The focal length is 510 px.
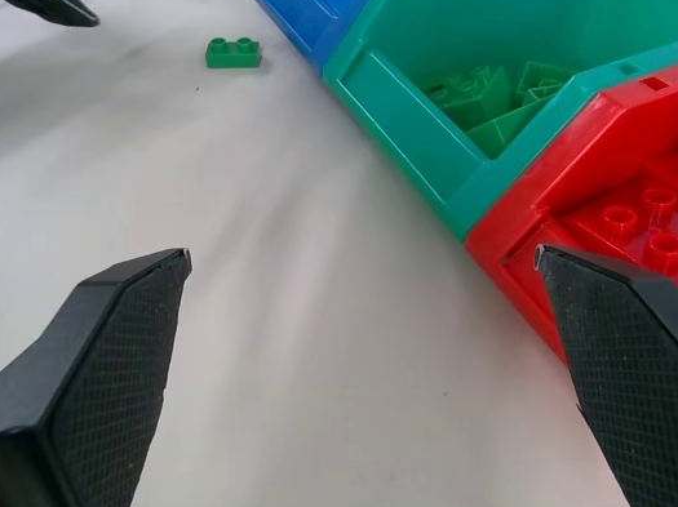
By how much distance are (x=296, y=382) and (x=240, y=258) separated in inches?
2.37

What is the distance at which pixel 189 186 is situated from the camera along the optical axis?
0.240 m

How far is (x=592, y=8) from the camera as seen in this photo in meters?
0.278

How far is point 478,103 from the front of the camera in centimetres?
22.5

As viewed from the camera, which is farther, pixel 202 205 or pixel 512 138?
pixel 202 205

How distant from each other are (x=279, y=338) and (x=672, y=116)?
0.155 meters

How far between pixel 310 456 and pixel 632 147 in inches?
5.70

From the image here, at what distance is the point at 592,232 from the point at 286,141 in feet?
0.507

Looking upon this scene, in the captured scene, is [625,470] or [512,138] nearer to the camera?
[625,470]

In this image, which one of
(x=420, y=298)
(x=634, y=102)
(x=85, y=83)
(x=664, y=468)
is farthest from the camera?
(x=85, y=83)

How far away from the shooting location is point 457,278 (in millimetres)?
206

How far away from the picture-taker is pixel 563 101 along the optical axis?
163 millimetres

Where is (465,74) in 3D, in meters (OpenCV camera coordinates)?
(0.062, -0.089, 0.247)

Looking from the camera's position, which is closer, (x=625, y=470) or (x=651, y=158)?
(x=625, y=470)

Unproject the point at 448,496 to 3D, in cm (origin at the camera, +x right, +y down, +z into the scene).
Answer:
(3.3, 7.3, 15.5)

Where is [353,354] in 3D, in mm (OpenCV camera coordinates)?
(5, 36, 186)

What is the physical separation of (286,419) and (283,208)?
0.096m

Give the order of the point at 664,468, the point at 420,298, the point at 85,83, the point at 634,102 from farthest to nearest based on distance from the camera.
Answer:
the point at 85,83, the point at 420,298, the point at 634,102, the point at 664,468

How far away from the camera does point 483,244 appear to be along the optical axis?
6.98 inches

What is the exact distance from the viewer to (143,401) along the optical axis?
0.079m

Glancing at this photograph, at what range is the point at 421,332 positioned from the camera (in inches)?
7.54

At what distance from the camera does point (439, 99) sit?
0.784 ft

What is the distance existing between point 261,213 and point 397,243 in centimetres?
6.2
